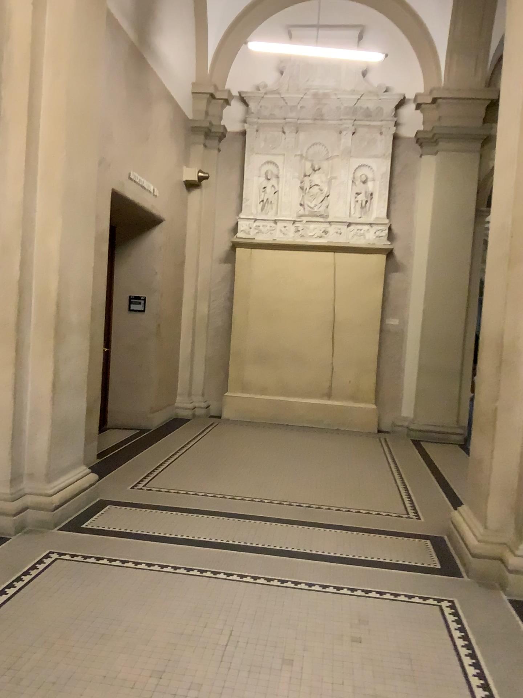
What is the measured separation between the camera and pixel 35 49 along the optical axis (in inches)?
150

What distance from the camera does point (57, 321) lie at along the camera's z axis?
13.2ft

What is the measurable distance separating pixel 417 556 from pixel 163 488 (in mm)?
2100

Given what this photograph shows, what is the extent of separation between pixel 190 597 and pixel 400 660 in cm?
110

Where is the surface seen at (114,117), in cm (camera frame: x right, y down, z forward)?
(-119, -184, 467)

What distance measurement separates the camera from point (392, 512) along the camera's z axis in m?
4.57

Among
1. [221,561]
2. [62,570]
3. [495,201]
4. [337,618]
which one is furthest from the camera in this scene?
[495,201]

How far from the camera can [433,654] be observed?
8.83 feet

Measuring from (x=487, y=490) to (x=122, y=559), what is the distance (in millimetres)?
2283

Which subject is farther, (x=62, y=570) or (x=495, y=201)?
(x=495, y=201)

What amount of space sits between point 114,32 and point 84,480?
3559mm

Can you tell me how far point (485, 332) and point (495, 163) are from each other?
44.9 inches

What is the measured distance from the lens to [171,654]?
2.56m

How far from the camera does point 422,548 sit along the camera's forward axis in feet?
13.0

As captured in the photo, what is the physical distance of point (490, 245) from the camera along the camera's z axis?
12.9 feet

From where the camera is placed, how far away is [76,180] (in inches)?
160

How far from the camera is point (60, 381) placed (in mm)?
4148

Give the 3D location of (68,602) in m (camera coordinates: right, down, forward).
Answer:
(-0.98, 1.29, 2.93)

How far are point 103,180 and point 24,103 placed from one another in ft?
2.76

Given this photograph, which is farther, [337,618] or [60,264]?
[60,264]

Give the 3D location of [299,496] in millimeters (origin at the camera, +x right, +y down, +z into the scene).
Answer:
(305, 1230, 4797)

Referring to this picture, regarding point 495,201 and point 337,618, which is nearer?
point 337,618

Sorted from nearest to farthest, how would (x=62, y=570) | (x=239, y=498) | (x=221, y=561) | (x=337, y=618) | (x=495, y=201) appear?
(x=337, y=618) → (x=62, y=570) → (x=221, y=561) → (x=495, y=201) → (x=239, y=498)
